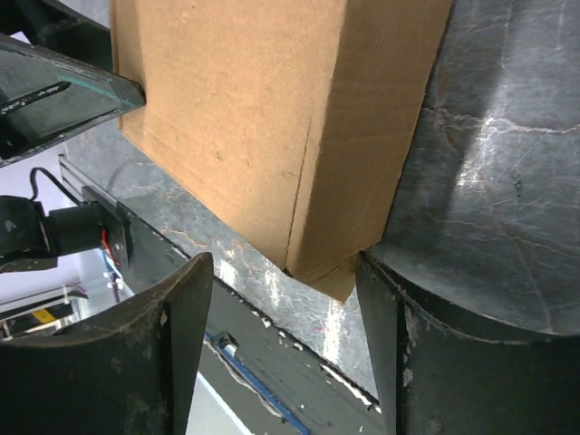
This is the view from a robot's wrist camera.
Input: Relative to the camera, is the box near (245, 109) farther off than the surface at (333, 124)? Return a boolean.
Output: true
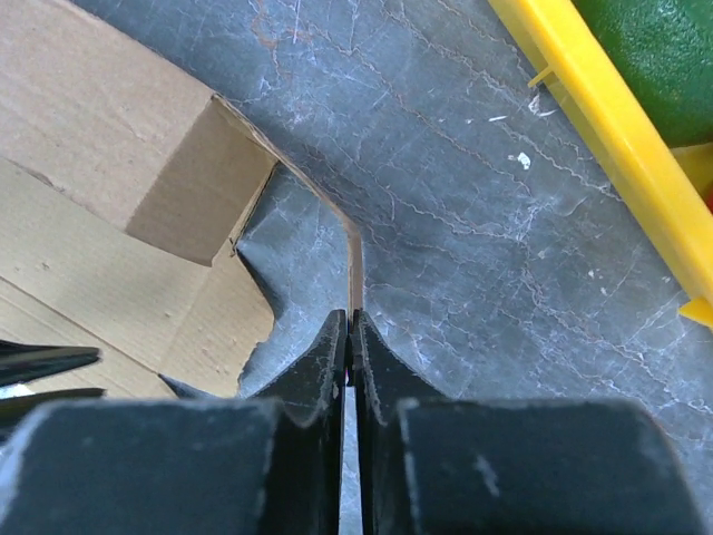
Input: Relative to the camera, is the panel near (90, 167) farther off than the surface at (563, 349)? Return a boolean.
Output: false
